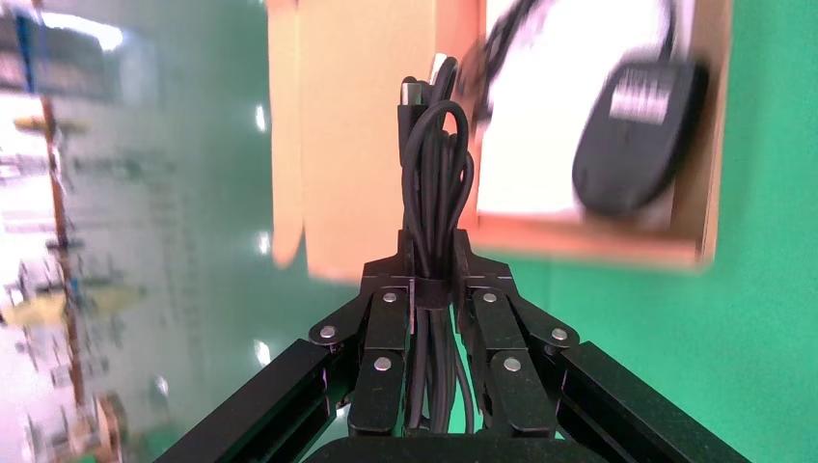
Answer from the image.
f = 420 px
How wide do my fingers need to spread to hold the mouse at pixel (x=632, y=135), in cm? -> 5.9
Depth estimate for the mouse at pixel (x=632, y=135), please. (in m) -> 0.245
